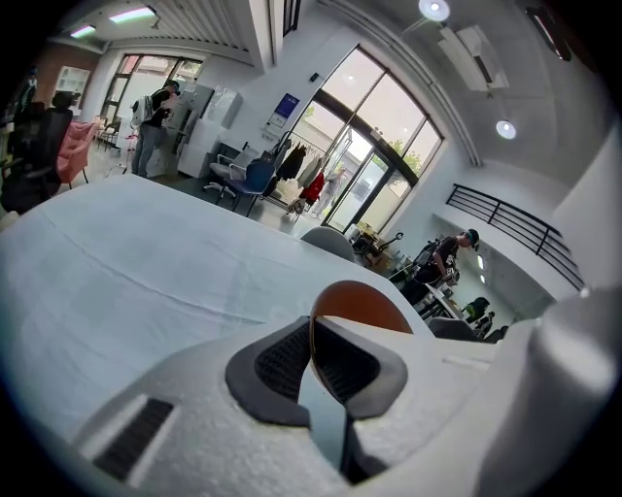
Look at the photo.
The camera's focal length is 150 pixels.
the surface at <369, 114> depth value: 2.76 m
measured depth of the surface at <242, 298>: 0.21 m
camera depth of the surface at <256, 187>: 1.90 m
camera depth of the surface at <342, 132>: 2.92 m
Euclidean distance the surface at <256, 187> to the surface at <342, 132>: 2.58 m
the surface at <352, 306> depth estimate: 0.14 m
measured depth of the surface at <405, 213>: 3.66 m
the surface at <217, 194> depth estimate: 2.10 m
